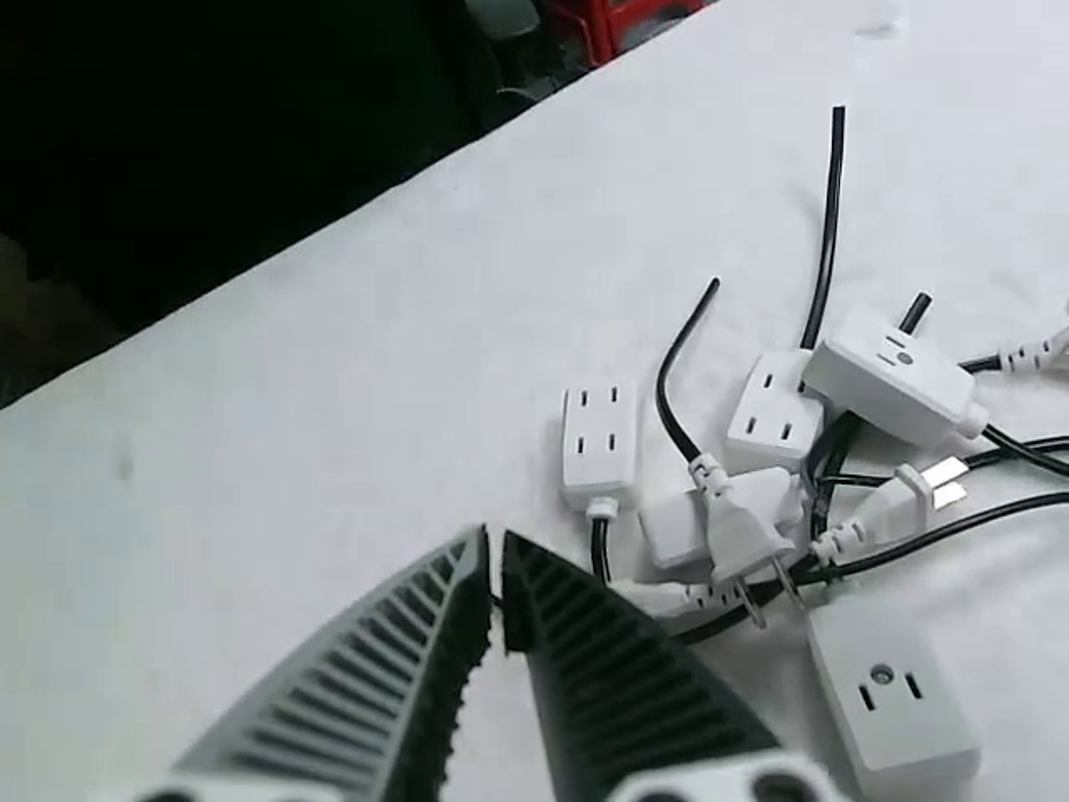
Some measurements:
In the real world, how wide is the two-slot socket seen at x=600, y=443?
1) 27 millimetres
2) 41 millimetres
1
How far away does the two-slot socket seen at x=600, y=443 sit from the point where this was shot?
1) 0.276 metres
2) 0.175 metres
1
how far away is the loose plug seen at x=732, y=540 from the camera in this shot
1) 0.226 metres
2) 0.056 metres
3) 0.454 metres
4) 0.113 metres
1
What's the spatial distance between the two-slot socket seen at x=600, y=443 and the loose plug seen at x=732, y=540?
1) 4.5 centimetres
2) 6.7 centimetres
2
